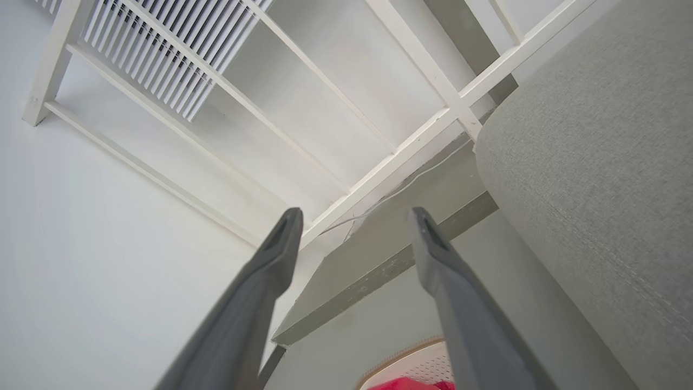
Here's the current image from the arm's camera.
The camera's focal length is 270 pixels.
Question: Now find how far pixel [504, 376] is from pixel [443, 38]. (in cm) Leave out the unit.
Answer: 102.6

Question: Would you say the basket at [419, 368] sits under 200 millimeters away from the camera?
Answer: nope

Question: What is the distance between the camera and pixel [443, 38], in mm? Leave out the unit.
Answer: 867

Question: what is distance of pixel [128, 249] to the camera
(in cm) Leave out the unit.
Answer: 81.8

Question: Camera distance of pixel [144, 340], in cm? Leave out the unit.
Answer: 82.0

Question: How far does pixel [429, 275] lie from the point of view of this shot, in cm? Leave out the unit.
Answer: 8.5

